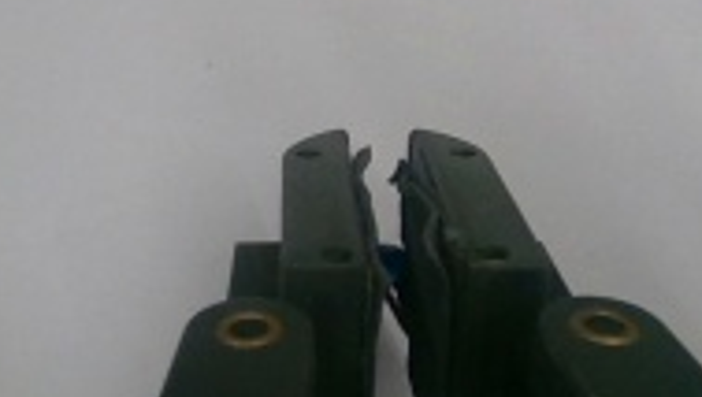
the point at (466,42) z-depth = 14.4 centimeters
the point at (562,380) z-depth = 6.2 centimeters
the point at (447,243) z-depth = 7.7 centimeters
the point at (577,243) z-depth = 12.8 centimeters
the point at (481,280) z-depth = 7.3 centimeters
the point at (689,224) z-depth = 13.0 centimeters
